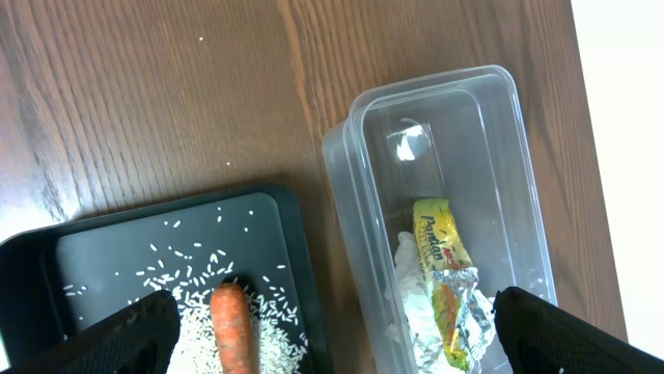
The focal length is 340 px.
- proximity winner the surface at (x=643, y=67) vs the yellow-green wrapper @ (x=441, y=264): The yellow-green wrapper @ (x=441, y=264)
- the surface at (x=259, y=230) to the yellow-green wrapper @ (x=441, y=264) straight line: 0.164 m
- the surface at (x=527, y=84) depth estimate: 0.379 m
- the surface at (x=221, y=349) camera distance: 0.253 m
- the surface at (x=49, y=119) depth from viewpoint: 0.236 m
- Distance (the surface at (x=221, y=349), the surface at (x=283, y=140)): 0.172 m
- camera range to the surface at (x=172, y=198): 0.262 m
